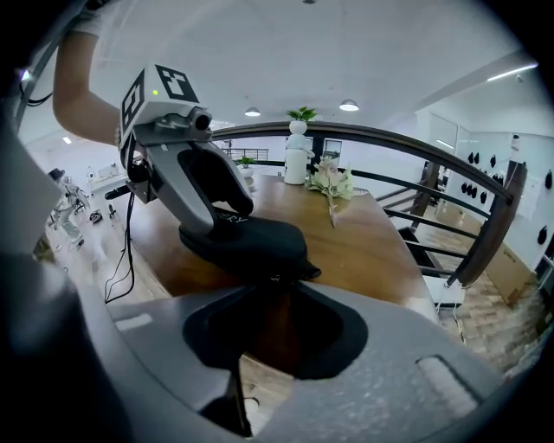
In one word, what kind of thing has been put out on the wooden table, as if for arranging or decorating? Flowers
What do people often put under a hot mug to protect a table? A coaster
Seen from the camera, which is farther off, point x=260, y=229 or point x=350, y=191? Point x=350, y=191.
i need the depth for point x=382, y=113 105.7 inches.
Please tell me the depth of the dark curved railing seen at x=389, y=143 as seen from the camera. 18.3 inches.
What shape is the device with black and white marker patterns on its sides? Roughly a cube
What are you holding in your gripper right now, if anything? Nothing
